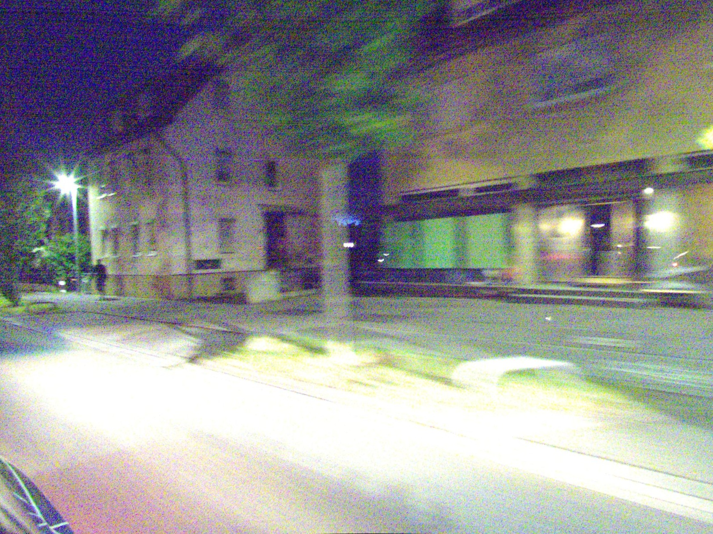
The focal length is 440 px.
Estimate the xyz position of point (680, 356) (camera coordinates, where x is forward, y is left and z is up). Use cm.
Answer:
(546, -410, -110)

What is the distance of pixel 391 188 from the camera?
14.8 metres

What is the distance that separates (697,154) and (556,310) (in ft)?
14.5

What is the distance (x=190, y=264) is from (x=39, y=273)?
20.3 meters

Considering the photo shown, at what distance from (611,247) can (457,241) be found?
487cm

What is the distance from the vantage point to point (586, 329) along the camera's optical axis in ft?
24.5

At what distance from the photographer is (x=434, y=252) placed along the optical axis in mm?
13160

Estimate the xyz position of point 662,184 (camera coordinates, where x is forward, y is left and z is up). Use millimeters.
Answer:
(9046, -6429, 1698)

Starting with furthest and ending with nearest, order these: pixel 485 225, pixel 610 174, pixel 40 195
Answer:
1. pixel 40 195
2. pixel 485 225
3. pixel 610 174

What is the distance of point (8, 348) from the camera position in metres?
9.68

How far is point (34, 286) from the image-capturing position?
3304 centimetres

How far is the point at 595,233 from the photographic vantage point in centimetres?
1369

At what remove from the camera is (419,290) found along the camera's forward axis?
1343cm

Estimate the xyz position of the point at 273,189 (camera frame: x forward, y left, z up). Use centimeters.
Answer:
(2212, 408, 371)

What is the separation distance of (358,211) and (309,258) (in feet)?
30.1

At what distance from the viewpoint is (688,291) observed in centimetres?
880

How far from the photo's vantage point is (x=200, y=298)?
19.1 metres

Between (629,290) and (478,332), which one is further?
(629,290)

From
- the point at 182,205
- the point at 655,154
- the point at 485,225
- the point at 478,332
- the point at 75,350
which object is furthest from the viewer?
the point at 182,205

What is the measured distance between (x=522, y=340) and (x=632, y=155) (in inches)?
233

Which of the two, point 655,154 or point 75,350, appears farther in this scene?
point 655,154

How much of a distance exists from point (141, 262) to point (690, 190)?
2015 centimetres

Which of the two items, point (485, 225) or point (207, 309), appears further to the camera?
point (207, 309)
